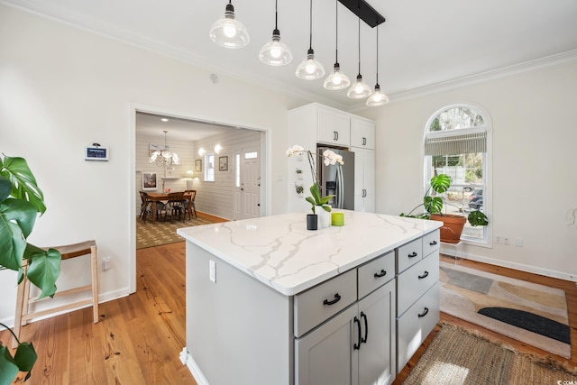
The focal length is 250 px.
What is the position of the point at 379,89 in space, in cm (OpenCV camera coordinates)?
(84, -95, 232)

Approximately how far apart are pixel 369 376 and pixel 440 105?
4155 millimetres

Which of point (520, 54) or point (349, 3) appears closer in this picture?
point (349, 3)

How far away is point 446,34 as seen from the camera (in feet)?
8.67

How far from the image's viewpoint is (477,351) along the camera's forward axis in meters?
1.84

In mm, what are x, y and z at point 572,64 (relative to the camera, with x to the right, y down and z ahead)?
(3420, -1544, 3018)

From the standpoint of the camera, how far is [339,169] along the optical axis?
13.1 ft

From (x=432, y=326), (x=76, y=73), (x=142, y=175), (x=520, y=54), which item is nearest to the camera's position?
(x=432, y=326)

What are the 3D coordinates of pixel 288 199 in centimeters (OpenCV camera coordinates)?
(-1, 12, 412)

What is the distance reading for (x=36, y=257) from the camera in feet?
2.37

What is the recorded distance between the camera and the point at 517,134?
341 centimetres

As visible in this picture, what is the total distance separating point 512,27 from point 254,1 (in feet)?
8.42

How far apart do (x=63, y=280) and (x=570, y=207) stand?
5.68m

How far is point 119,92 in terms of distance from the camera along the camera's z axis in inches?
102

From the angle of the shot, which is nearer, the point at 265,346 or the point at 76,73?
the point at 265,346

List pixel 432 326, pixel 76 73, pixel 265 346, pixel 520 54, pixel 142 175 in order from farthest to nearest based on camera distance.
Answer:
pixel 142 175 → pixel 520 54 → pixel 76 73 → pixel 432 326 → pixel 265 346

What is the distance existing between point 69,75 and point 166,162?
6048mm

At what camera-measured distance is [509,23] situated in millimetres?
2453

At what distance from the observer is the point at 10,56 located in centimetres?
210

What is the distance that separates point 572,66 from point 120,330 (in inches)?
220

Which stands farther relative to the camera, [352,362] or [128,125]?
[128,125]

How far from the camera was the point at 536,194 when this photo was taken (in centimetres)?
328

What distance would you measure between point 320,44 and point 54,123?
279 centimetres
